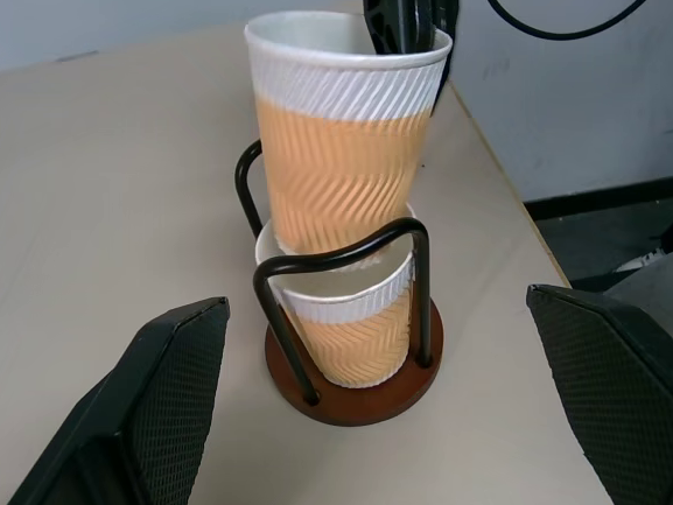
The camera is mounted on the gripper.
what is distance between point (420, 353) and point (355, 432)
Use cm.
5.4 centimeters.
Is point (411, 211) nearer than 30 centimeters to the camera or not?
Yep.
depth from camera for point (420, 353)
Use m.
0.241 meters.
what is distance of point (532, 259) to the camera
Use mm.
299 millimeters.
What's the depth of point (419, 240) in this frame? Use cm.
17.5 centimeters.
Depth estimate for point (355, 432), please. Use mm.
243 millimeters.
